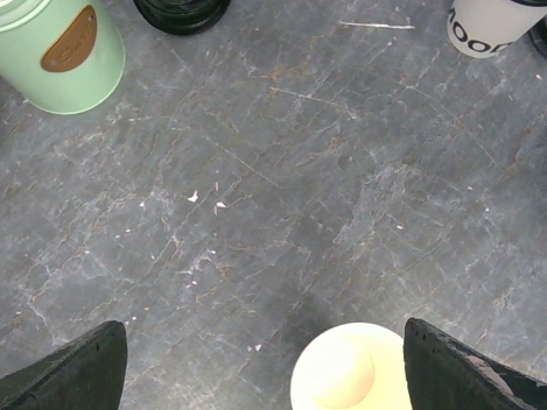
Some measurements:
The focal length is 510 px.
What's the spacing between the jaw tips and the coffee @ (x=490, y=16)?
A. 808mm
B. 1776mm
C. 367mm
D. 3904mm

C. 367mm

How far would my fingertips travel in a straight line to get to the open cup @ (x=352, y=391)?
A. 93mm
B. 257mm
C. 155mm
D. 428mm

B. 257mm

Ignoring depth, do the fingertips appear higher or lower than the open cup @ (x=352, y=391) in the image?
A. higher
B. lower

A. higher

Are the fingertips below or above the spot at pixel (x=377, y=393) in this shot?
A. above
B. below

A. above

